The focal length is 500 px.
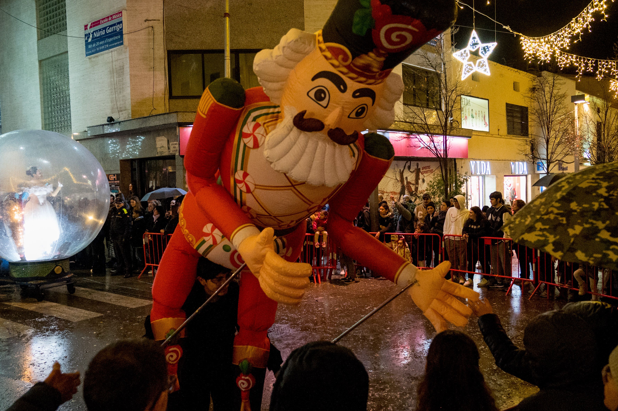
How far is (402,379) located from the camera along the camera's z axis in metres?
4.76

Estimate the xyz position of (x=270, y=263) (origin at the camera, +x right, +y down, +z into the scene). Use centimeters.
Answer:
(-17, 25, 215)

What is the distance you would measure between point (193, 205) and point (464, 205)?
304 inches

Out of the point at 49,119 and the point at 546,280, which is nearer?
the point at 546,280

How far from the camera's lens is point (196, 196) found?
105 inches

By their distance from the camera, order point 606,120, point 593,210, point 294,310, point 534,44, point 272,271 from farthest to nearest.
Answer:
point 606,120 → point 534,44 → point 294,310 → point 272,271 → point 593,210

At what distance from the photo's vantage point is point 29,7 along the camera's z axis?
17.8 meters

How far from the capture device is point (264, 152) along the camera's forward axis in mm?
2428

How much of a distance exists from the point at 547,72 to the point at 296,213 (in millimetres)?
24829

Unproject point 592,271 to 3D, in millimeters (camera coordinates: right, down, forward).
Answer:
(4465, 1045, 7784)

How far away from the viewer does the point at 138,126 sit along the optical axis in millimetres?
14750

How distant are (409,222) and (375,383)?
649cm

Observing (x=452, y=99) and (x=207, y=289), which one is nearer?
(x=207, y=289)

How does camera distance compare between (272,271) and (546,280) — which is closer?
(272,271)

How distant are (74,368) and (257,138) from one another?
426 cm

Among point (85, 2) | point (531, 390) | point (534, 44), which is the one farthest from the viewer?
point (85, 2)

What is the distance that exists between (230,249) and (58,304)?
7049mm

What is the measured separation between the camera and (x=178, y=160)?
14.5 meters

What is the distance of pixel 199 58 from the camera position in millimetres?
15143

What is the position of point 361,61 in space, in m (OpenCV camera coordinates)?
(0.23, -0.65, 2.24)

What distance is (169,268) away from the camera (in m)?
2.90

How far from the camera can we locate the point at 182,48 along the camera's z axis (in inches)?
589

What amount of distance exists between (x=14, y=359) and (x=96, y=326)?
134 cm
